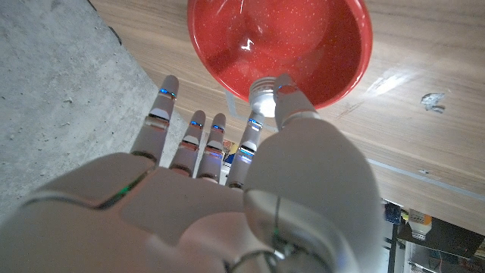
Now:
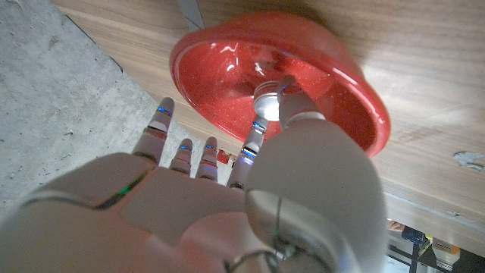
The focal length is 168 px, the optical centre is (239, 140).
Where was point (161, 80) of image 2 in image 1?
[161, 51]
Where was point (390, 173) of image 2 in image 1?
[372, 133]
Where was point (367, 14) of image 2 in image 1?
out of view
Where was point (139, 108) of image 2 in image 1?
[135, 86]
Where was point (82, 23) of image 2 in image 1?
out of view
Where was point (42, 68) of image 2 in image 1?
[44, 29]
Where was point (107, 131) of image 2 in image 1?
[104, 104]
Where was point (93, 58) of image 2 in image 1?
[93, 27]
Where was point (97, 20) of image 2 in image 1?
out of view
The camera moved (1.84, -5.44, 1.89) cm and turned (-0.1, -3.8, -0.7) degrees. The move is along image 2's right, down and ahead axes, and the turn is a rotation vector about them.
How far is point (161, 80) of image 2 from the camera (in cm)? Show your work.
In image 1: (161, 51)
Lens distortion: small, but non-square pixels can throw off triangulation
Depth ≈ 29.5 cm
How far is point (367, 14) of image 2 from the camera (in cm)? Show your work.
In image 1: out of view, so can't triangulate
Depth ≈ 9.3 cm
